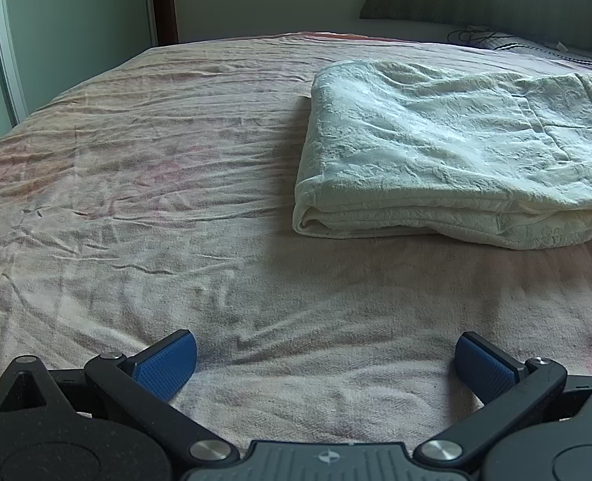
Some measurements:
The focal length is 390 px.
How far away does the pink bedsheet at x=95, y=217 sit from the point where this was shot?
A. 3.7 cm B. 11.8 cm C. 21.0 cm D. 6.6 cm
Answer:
C. 21.0 cm
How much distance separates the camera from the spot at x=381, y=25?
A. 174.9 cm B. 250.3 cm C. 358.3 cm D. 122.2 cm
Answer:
D. 122.2 cm
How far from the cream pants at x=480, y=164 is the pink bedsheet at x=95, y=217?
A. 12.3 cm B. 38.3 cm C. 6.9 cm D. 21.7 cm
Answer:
D. 21.7 cm
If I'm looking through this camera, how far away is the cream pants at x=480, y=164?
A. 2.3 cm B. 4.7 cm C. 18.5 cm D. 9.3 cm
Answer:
C. 18.5 cm
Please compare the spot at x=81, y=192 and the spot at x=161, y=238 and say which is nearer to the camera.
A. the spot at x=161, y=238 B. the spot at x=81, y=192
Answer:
A. the spot at x=161, y=238
